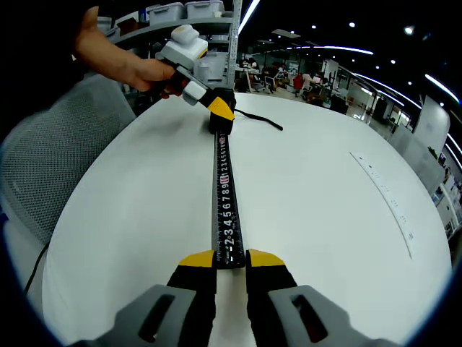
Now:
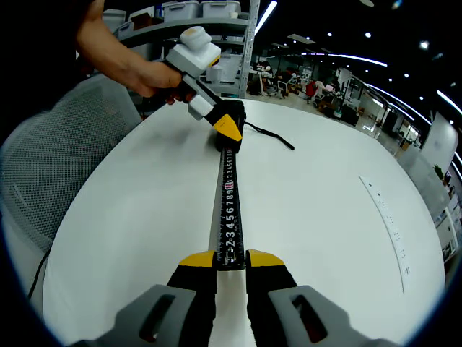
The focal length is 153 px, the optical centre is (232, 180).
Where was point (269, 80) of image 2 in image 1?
[256, 76]
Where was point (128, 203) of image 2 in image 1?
[128, 184]
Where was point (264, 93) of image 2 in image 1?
[252, 89]
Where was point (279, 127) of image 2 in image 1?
[267, 113]
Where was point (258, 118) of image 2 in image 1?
[247, 106]
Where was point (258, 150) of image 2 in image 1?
[249, 131]
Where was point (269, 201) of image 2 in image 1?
[263, 171]
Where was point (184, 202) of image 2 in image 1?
[183, 176]
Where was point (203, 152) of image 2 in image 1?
[197, 136]
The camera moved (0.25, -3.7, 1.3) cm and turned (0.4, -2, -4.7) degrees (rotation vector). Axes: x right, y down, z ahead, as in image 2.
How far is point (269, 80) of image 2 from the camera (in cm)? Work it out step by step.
Match in image 1: (256, 76)
Lens distortion: too large to triangulate
Depth by eye ≈ 378.9 cm
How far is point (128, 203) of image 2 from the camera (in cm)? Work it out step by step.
Match in image 1: (128, 184)
Lens distortion: too large to triangulate
Depth by eye ≈ 17.4 cm
